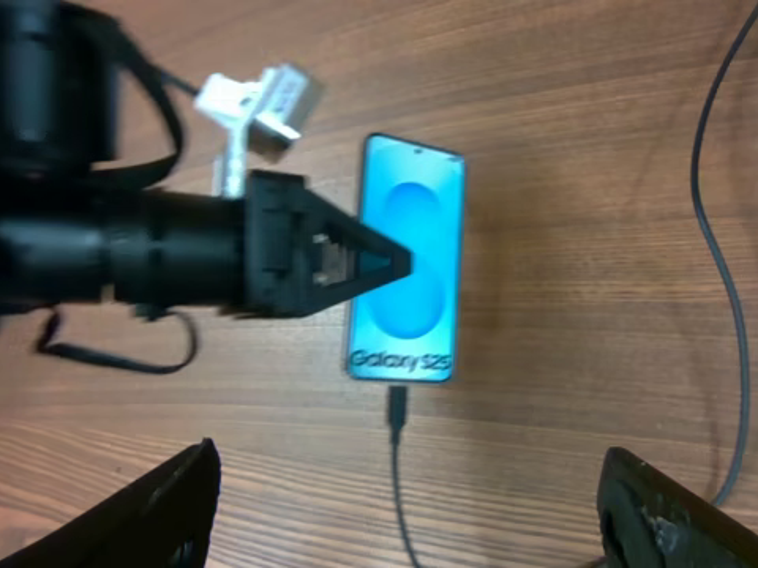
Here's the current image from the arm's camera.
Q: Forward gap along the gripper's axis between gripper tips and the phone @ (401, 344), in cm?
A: 18.6 cm
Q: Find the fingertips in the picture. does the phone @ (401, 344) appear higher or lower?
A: higher
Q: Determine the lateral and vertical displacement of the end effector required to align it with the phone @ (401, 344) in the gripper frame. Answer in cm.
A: 0.5 cm left; 8.6 cm down
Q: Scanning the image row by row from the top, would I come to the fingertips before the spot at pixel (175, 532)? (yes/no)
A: yes
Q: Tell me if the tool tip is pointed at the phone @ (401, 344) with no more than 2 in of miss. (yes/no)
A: no
